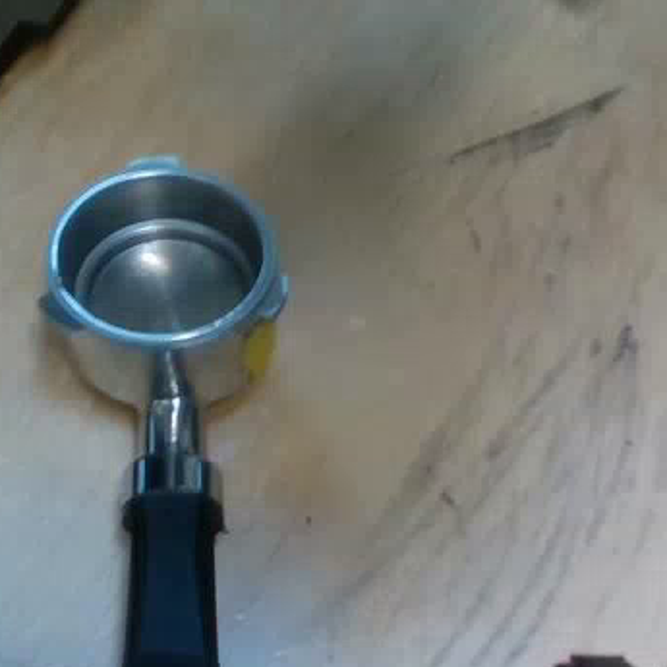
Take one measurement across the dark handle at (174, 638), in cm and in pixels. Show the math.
Physical span ≈ 2.1 cm
Endpoints: (126, 640), (215, 638)
Span in the image = √((215 - 126)² + (640 - 638)²) = 89 px
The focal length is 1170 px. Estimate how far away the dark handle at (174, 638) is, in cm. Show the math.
Distance = focal length · physical span / span in the image = 1170 · 2.1 / 89 = 27.6 cm
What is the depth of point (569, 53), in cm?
38.9
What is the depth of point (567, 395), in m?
0.338
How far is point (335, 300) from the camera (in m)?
0.343
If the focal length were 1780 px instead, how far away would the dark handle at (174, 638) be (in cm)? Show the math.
Distance = focal length · physical span / span in the image = 1780 · 2.1 / 89 = 42.0 cm
